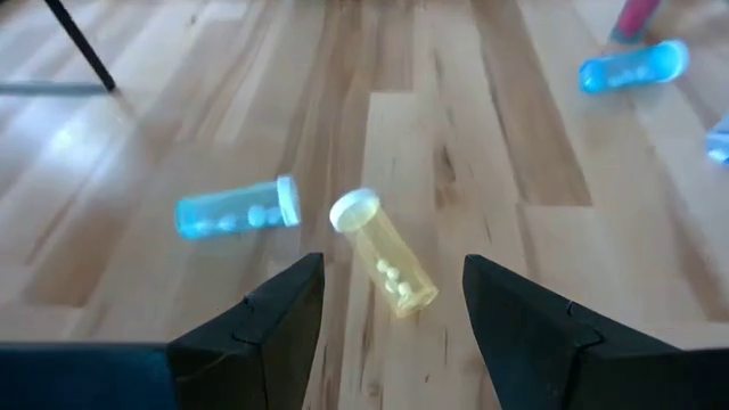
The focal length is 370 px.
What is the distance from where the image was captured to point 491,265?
96 mm

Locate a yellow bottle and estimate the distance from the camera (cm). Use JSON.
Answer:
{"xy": [384, 253], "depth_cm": 19.2}

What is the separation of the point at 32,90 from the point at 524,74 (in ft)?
1.294

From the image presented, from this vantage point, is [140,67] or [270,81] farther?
[140,67]

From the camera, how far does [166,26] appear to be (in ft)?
1.159

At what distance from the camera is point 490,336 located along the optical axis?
8.9 cm

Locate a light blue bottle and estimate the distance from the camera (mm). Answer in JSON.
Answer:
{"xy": [237, 211], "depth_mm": 200}

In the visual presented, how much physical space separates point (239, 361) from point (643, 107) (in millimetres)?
302

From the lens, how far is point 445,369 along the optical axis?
0.518 ft

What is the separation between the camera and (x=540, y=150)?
0.231 meters

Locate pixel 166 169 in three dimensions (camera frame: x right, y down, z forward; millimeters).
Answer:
(-130, -25, 238)

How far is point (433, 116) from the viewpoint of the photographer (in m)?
0.255

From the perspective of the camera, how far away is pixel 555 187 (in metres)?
0.213

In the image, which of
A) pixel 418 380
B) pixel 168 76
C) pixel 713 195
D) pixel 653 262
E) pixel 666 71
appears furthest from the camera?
pixel 168 76

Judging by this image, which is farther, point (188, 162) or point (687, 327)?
point (188, 162)

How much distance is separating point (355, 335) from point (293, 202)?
0.248 feet

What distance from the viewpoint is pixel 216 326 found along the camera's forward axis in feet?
0.209

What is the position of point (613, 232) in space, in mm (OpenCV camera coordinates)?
(131, 13, 194)

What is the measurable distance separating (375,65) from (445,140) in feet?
0.328
